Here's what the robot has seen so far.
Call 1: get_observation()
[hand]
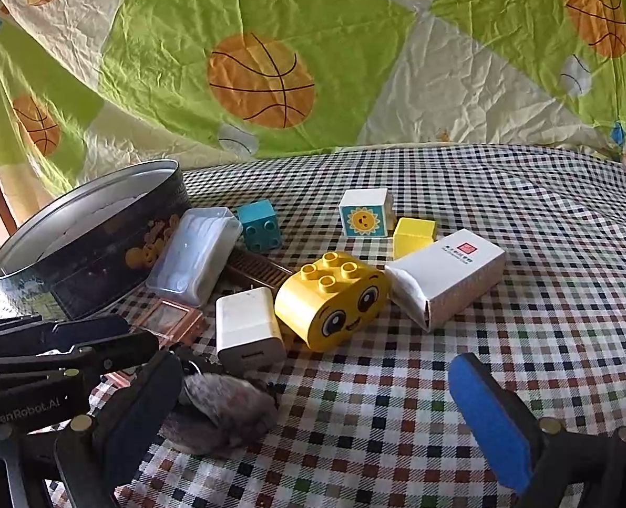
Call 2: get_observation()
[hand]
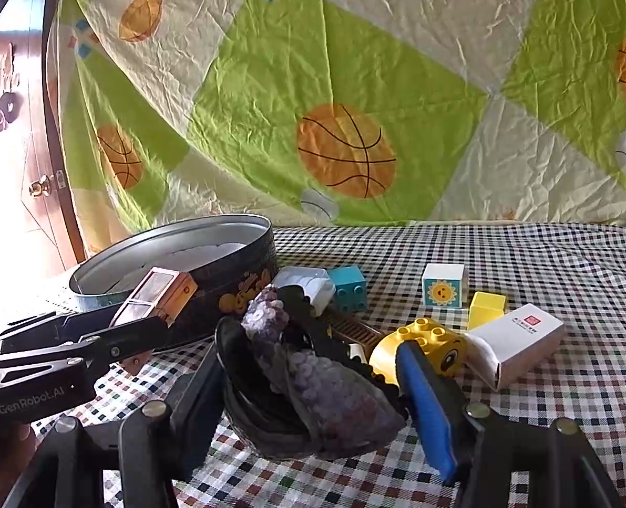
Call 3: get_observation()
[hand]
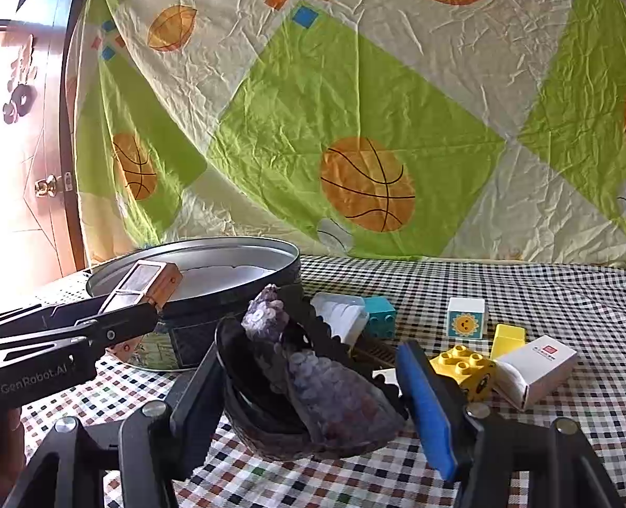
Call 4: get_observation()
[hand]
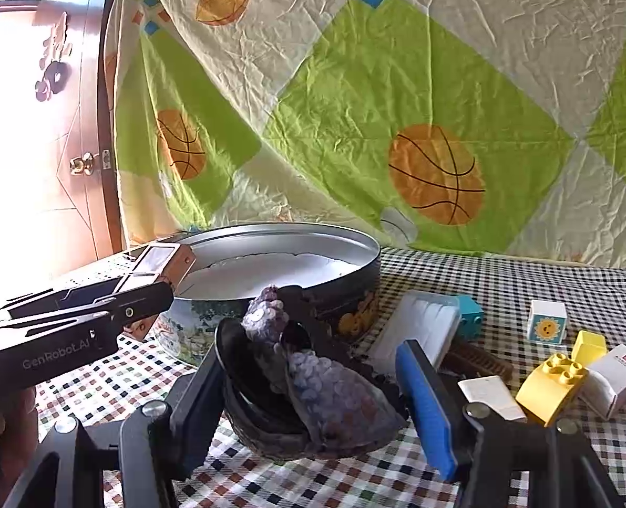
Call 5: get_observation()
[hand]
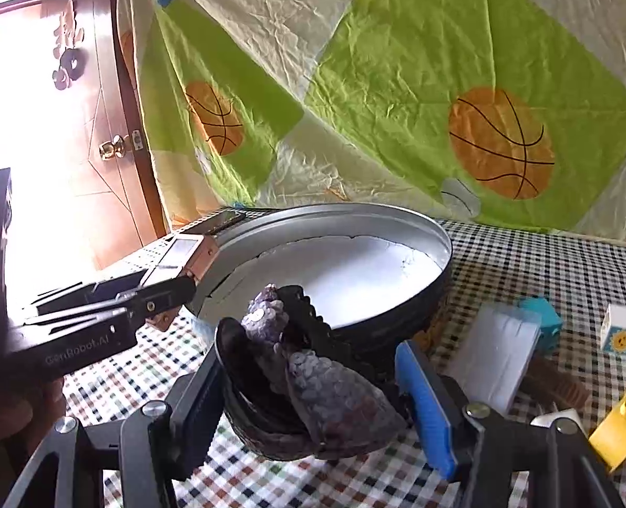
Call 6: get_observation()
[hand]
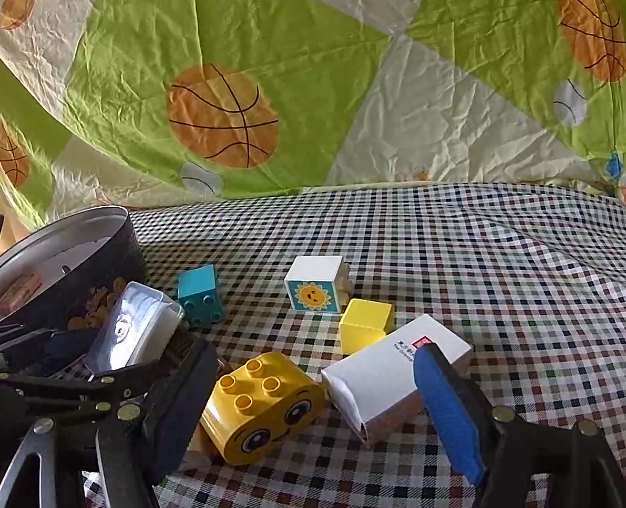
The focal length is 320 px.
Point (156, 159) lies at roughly 44.7 cm from the camera.
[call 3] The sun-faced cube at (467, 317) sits 28.6 cm from the camera.
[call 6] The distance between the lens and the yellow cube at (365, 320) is 18.9 cm.
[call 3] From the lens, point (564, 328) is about 27.4 cm away.
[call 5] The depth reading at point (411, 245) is 37.9 cm.
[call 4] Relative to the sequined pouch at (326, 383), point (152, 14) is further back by 46.5 cm.
